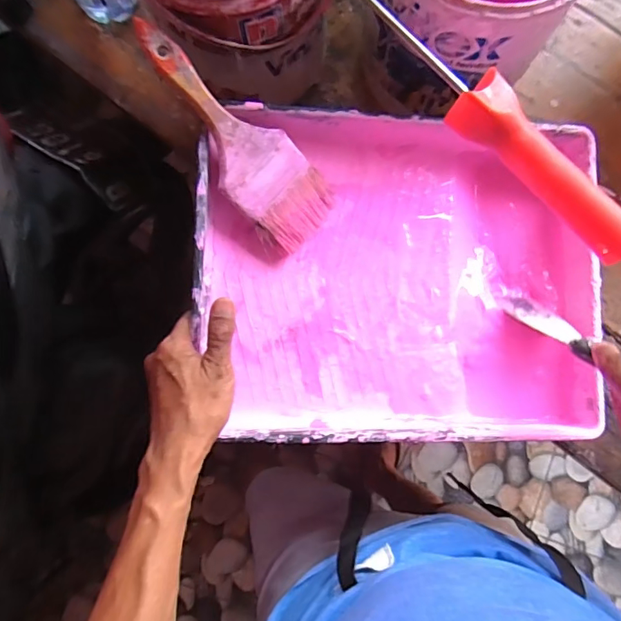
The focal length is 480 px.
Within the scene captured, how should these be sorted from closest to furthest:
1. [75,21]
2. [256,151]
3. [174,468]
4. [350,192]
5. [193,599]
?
[174,468]
[256,151]
[350,192]
[75,21]
[193,599]

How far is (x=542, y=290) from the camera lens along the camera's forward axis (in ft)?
1.573

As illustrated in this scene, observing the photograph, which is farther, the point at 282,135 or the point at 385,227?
the point at 385,227

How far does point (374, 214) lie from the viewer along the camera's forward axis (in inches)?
18.07

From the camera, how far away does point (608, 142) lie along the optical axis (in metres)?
0.534

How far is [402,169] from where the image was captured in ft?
1.515

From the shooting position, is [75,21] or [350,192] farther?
[75,21]

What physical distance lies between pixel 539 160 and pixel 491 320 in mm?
197

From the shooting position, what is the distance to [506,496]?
4.007 ft

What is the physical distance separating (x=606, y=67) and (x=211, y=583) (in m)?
1.306

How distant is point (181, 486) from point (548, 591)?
0.799 ft

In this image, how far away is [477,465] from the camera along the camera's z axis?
122.8 centimetres

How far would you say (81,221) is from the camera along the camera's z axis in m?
0.642

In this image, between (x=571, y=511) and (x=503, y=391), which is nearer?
(x=503, y=391)

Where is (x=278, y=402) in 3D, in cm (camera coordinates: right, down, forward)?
(-2.8, 8.2, 43.1)

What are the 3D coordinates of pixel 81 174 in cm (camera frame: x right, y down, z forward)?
(-29.3, -17.4, 61.9)

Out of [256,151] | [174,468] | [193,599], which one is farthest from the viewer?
[193,599]

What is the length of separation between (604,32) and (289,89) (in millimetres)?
355

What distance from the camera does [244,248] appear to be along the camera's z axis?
43.4cm

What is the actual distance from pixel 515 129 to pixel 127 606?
0.377m

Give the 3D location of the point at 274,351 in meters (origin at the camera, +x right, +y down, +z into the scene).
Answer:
(-0.032, 0.037, 0.435)

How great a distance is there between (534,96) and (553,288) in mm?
229

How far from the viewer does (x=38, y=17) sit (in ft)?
1.847
